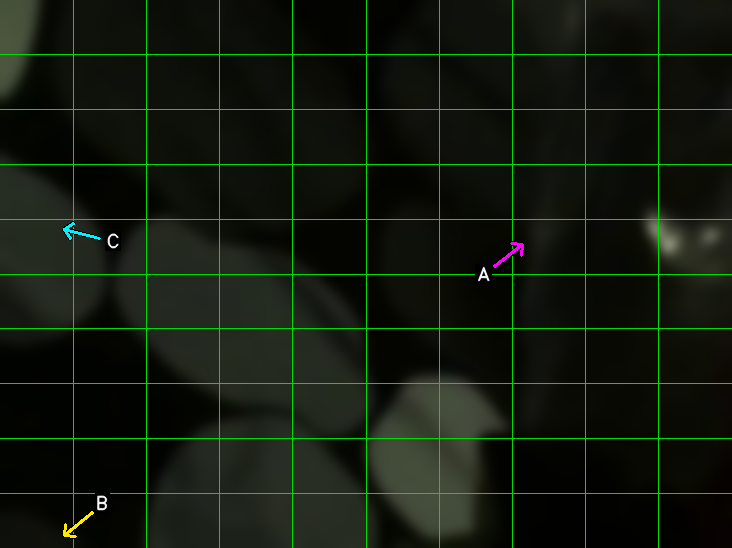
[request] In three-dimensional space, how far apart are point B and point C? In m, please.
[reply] 0.078 m
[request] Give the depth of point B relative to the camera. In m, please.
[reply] 0.267 m
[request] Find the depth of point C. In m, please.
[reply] 0.227 m
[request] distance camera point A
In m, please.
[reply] 0.208 m
